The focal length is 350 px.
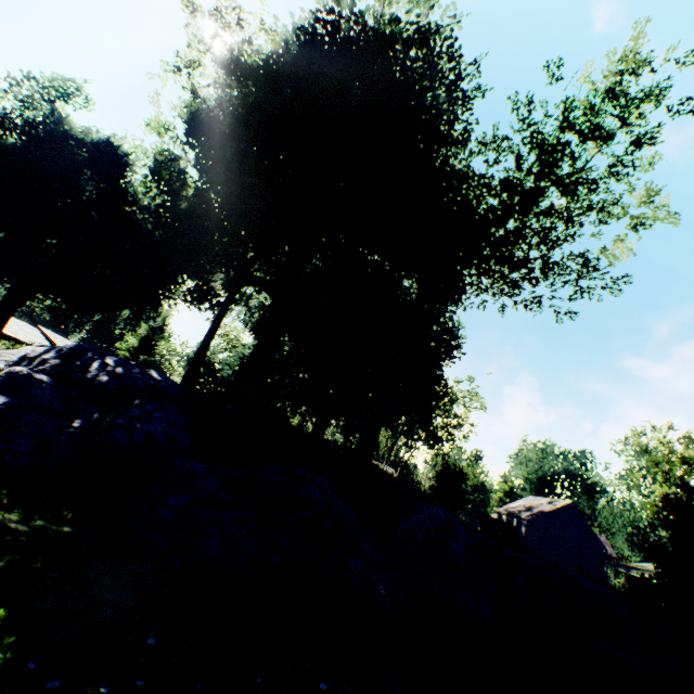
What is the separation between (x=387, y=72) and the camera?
60.4ft

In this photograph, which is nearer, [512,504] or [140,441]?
[140,441]

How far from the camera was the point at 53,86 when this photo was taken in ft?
107

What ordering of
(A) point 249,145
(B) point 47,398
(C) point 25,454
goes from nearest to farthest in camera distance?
(C) point 25,454 → (B) point 47,398 → (A) point 249,145

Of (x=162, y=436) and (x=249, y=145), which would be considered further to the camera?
(x=249, y=145)

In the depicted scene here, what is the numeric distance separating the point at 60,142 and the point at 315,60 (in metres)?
26.9

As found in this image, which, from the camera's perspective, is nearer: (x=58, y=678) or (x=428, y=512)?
(x=58, y=678)

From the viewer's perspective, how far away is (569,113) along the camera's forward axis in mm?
13875

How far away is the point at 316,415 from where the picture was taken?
45031 millimetres

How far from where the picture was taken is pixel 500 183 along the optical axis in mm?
13422

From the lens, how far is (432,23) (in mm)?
21844

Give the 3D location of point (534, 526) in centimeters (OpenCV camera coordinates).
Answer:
(2493, 2392, 4625)

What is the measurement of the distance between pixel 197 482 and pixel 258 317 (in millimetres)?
30282

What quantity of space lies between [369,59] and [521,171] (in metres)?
10.5

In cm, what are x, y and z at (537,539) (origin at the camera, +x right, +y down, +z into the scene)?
(2509, 2538, 4575)

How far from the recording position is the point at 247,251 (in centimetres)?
2336

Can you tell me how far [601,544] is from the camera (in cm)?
4519

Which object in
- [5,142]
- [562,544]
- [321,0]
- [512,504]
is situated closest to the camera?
[321,0]

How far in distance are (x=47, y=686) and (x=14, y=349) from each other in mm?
10239

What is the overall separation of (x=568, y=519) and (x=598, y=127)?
1979 inches

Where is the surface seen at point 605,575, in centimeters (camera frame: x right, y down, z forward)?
(3349, 2956, 4494)

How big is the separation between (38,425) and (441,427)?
178 ft

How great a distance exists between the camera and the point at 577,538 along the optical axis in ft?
151
